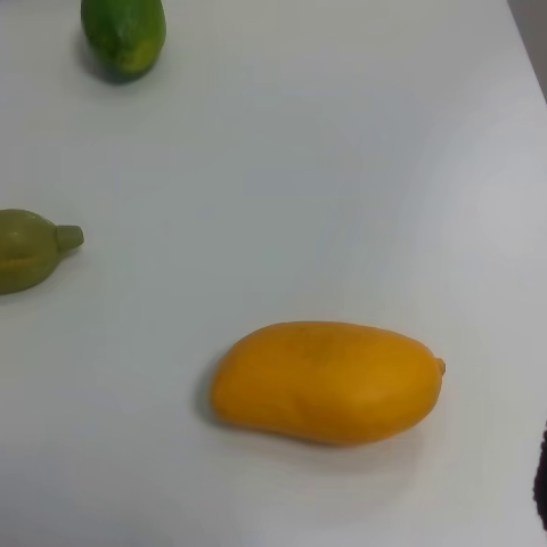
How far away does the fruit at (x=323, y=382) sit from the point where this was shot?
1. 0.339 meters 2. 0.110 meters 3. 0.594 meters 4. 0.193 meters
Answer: 1
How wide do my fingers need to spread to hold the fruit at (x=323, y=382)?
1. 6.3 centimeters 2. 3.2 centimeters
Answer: 1
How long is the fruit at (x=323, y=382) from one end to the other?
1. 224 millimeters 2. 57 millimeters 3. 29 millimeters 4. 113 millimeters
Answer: 4
